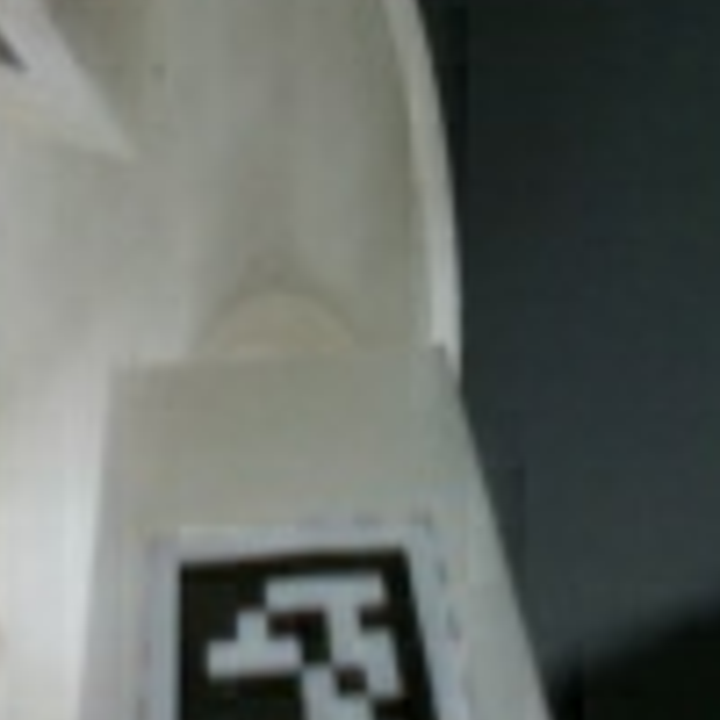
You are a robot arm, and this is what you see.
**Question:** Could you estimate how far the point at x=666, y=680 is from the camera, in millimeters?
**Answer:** 171 millimeters

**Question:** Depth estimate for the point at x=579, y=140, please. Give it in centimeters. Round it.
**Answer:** 16 centimeters

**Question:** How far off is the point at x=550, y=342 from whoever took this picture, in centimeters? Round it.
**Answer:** 16 centimeters

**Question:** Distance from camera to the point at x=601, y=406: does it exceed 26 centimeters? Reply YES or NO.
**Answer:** NO

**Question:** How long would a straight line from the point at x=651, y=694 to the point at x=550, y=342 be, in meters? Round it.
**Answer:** 0.03 meters

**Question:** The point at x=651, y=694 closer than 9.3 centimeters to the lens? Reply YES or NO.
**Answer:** NO

